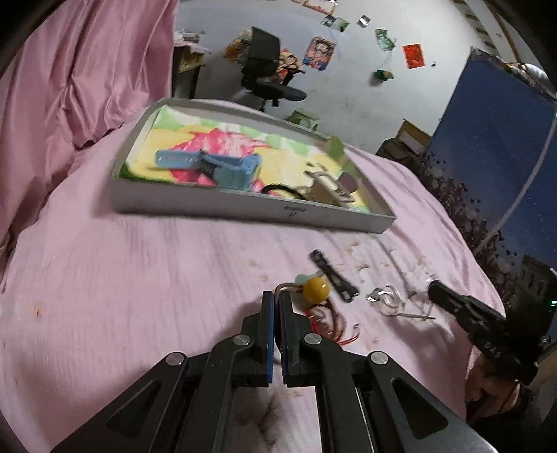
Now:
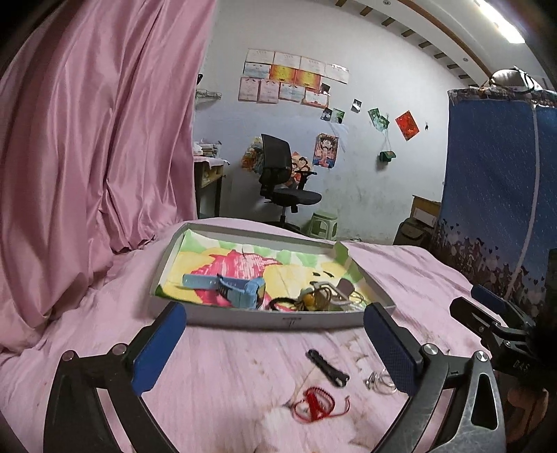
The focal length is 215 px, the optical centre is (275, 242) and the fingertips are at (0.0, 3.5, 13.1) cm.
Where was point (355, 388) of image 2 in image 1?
[362, 304]
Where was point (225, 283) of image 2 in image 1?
[211, 160]
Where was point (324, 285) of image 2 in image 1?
[322, 176]
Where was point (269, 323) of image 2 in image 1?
[266, 213]
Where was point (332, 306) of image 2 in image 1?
[335, 201]
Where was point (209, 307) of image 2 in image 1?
[192, 188]
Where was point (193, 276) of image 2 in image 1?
[170, 152]
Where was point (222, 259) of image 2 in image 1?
[204, 137]
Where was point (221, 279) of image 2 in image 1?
[206, 155]
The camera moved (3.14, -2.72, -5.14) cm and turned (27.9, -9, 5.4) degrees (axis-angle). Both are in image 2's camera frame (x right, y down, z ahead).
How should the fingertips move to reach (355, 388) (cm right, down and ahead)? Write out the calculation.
Same point in image 1: (362, 304)
Lens distortion: too large to triangulate
Estimated depth: about 16.9 cm
Right of the camera: about 8.1 cm
Down from the camera: about 14.7 cm
Offset = (right, down, depth) - fingertips = (8.1, 14.7, 16.9) - (0.0, 3.5, 13.1) = (8.1, 11.2, 3.8) cm
Between the fingers? no
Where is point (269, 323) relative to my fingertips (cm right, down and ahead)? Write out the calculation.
Same point in image 1: (266, 213)
Lens distortion: small
Corrected for the turn = (266, 213) rotated by (-27.9, 9, -5.4) degrees = (303, 321)
Shift in x = 303 - 269 = 34 px
Pixels from centre = 303 - 275 = 28 px
Depth = (focal length * move right - pixels from centre * move ahead) / shift = (215 * 3.14 - 28 * (-5.14)) / 34 = (675.1 - (-143.92)) / 34 = 819.02 / 34 = 24.1 cm
Right of the camera: about -0.7 cm
Down from the camera: about 9.6 cm
Offset = (right, down, depth) - fingertips = (-0.7, 9.6, 24.1) - (0.0, 3.5, 13.1) = (-0.7, 6.1, 11.0) cm
Between the fingers? no
